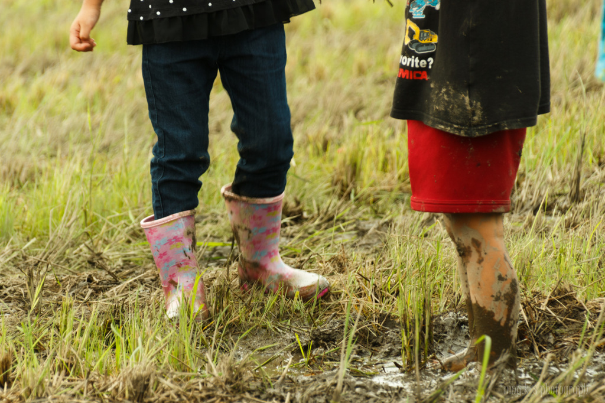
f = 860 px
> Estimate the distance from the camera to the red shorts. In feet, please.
about 4.1 feet
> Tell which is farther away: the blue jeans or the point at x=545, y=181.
the point at x=545, y=181
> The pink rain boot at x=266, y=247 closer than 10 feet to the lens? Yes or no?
yes
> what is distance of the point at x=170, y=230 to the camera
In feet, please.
about 5.0 feet
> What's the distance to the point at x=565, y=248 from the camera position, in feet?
about 5.3 feet
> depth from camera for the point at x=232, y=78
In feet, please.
about 5.1 feet
